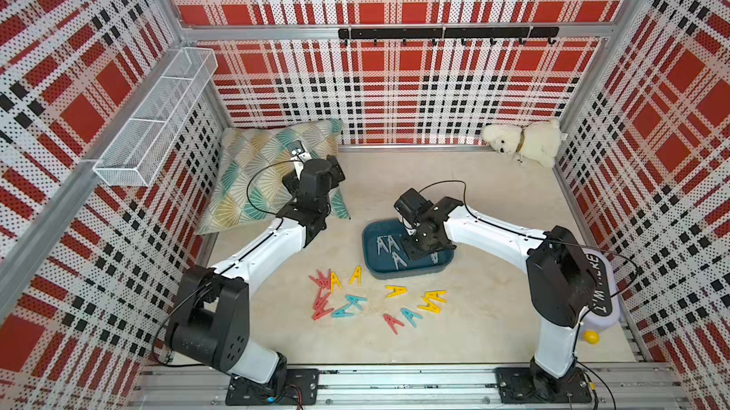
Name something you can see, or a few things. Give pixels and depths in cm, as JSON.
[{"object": "grey clothespin", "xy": [398, 260], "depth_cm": 94.4}, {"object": "aluminium base rail", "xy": [617, 407], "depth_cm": 66.3}, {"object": "teal clothespin", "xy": [341, 313], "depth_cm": 85.3}, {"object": "teal clothespin", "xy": [409, 315], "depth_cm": 84.9}, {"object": "red clothespin", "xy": [319, 301], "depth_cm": 86.9}, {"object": "yellow clothespin", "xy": [396, 290], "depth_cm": 89.0}]
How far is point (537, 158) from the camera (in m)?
1.169
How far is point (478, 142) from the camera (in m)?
1.277
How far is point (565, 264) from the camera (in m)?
0.536
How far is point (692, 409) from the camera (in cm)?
72.3
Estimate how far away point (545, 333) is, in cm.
58.7
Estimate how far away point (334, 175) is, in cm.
69.2
